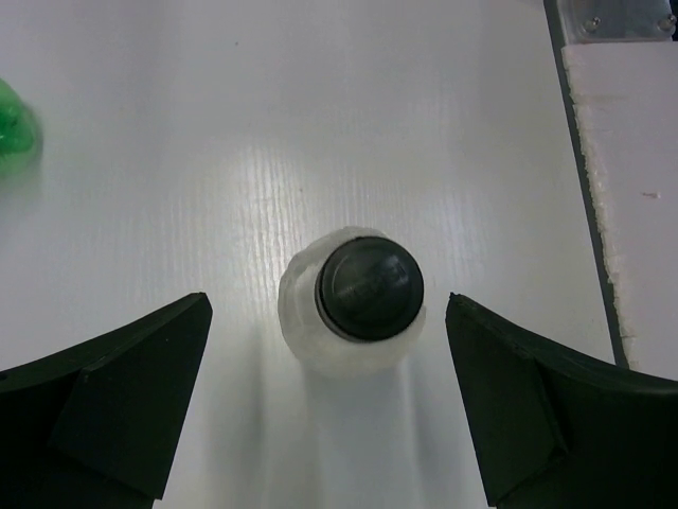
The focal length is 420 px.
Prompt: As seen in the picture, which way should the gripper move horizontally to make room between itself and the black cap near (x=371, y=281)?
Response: left

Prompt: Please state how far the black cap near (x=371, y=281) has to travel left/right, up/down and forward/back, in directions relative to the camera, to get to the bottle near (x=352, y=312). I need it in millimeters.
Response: 5 to the left / 8 down / 0 back

